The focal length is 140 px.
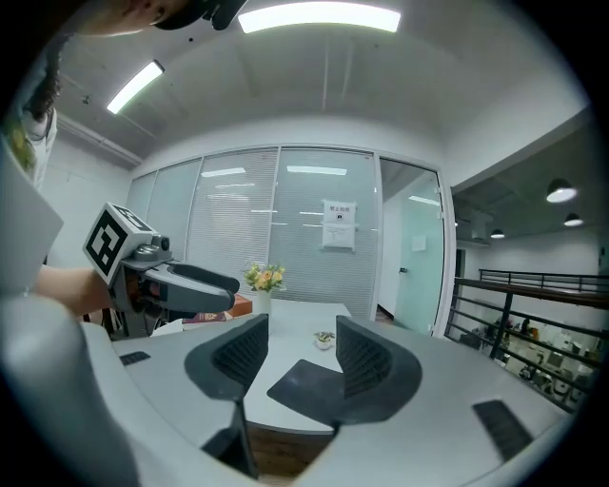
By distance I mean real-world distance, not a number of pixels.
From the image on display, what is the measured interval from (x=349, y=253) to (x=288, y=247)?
604 millimetres

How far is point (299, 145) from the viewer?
142.6 centimetres

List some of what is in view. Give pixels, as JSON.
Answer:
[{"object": "mat", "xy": [303, 386]}]

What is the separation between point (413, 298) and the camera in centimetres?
179.1

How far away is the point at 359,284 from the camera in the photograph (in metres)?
1.35

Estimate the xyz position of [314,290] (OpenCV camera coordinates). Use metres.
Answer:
(0.122, 0.447, 1.369)

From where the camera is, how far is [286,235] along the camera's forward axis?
1.41 meters

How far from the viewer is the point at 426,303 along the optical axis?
1503 mm

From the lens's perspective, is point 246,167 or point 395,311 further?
point 395,311

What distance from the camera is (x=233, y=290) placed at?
199mm

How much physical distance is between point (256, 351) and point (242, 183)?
1721mm

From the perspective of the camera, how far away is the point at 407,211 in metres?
2.12

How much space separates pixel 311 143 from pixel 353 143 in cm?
49.7

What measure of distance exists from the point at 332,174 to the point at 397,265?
2044 mm

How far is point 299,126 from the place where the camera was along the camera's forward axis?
1472 millimetres

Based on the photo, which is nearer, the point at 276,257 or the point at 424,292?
the point at 276,257

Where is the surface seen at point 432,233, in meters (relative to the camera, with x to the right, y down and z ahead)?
(1.774, -0.159, 1.556)

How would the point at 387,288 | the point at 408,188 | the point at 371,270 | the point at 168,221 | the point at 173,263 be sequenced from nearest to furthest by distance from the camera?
the point at 173,263
the point at 371,270
the point at 168,221
the point at 408,188
the point at 387,288
